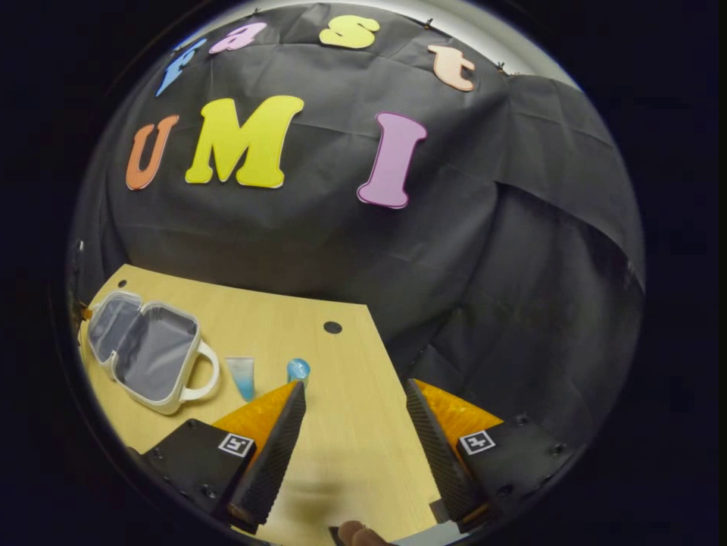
In camera coordinates, the tabletop @ (355, 425) has a depth of 39 centimeters.
The pale blue tube @ (241, 377) has a depth from the camera of 33 centimeters.
The suitcase @ (148, 353) is at a depth of 35 centimeters.
Along the camera's viewing axis, the point at (441, 287) is 91 centimeters out.
The depth at the point at (338, 252) is 77 centimeters.
Measured from the camera, the point at (279, 284) is 78 centimeters away.
The depth of the point at (219, 287) is 72 centimeters.
